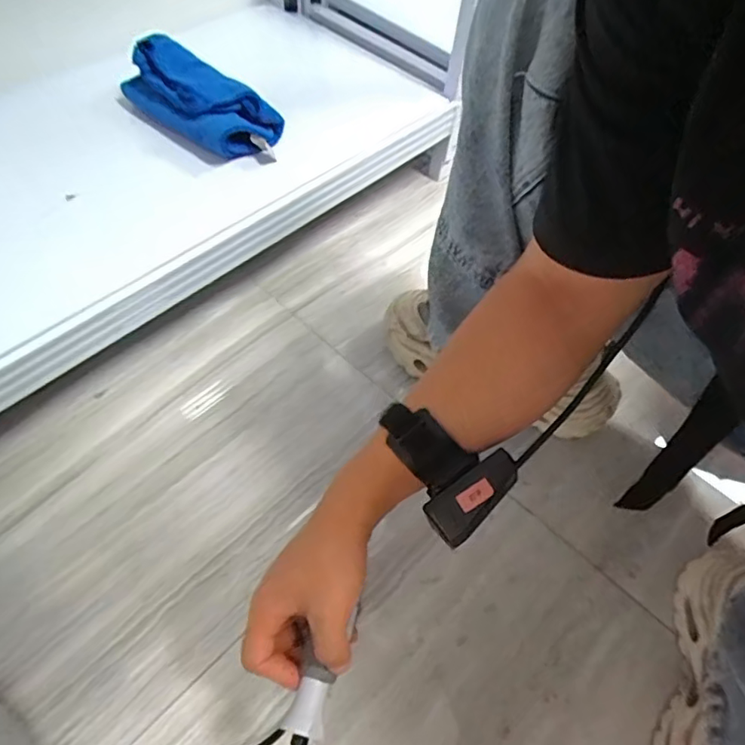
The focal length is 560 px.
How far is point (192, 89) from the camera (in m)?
0.641
